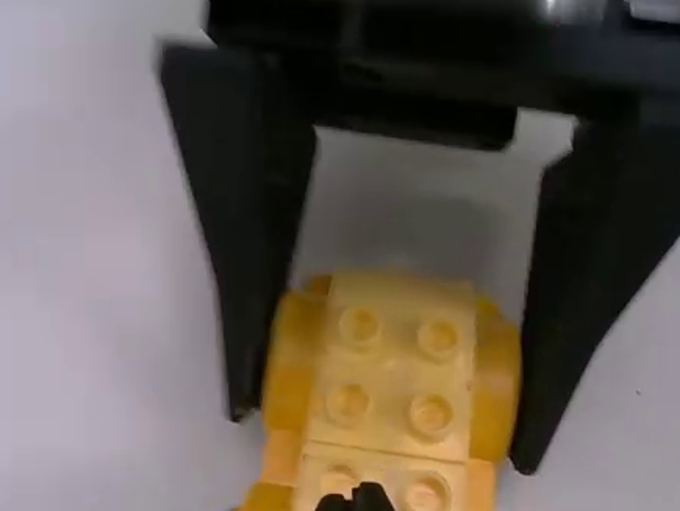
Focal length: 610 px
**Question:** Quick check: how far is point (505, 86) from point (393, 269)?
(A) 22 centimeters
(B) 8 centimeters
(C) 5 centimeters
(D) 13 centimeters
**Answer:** B

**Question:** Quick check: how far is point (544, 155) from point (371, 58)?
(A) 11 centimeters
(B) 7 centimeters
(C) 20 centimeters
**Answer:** A

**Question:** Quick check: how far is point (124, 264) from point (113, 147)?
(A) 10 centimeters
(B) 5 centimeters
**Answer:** B

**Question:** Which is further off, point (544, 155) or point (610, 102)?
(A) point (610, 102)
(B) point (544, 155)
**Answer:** B

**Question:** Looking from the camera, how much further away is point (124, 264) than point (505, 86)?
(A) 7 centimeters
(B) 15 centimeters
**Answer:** A

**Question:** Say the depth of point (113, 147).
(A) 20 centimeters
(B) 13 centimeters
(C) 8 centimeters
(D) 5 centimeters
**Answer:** A

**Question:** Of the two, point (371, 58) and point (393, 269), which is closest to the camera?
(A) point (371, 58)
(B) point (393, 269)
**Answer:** A

